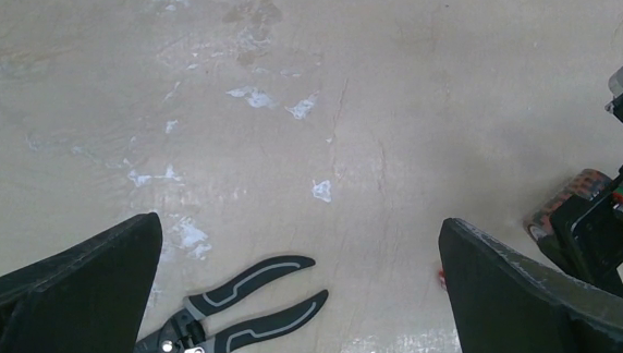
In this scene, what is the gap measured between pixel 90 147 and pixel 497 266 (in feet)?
1.16

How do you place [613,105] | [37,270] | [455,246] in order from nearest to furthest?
[37,270] → [455,246] → [613,105]

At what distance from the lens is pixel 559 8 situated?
0.40 metres

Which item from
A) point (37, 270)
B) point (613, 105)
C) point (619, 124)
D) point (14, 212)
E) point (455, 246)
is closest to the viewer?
point (37, 270)

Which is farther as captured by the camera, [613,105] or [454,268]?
[613,105]

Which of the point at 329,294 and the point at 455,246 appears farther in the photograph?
the point at 329,294

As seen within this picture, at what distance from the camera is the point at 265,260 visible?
0.38 meters

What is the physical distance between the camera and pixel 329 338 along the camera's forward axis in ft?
1.26

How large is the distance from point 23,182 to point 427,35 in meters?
0.35

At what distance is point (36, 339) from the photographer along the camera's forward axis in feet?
0.28

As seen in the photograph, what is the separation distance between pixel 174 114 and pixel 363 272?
0.655 ft

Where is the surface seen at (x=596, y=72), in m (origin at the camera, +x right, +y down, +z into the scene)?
(0.251, -0.091, 0.399)

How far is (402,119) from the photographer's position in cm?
39.1

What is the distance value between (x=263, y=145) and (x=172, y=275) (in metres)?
0.12

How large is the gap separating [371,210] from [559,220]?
0.16 metres

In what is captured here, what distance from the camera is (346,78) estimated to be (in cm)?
39.0

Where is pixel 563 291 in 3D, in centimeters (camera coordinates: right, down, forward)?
(4.7, 2.1, 8.6)

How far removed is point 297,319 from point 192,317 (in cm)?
8.1

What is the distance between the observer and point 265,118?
386 millimetres

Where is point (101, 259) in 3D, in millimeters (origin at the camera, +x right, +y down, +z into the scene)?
(-48, 19, 110)

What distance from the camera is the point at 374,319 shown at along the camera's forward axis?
0.39 meters

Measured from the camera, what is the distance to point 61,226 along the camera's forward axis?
1.234 ft
